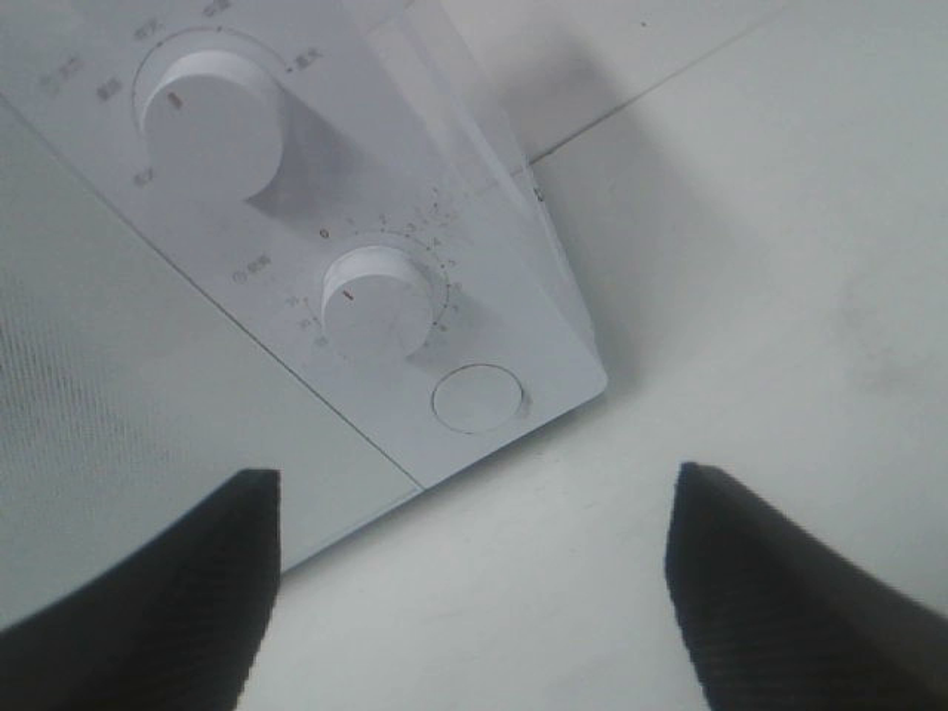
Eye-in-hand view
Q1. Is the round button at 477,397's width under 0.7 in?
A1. No

